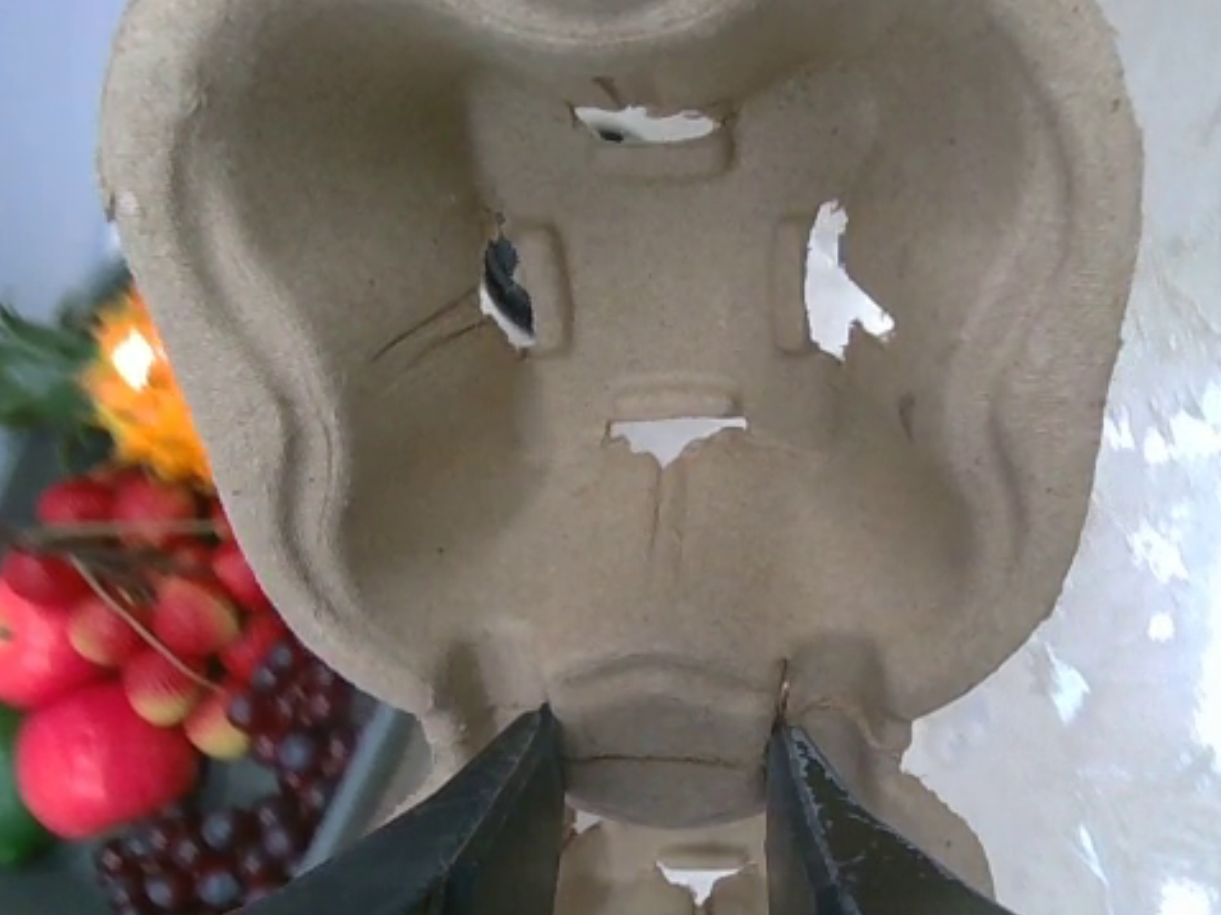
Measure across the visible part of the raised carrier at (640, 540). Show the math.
Physical size ≈ 10.1 cm
Edges: (241, 540), (1079, 540)
Size in pixels = 1079 - 241 = 838 px
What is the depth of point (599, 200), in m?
0.129
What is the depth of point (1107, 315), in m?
0.103
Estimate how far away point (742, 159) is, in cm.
12.3
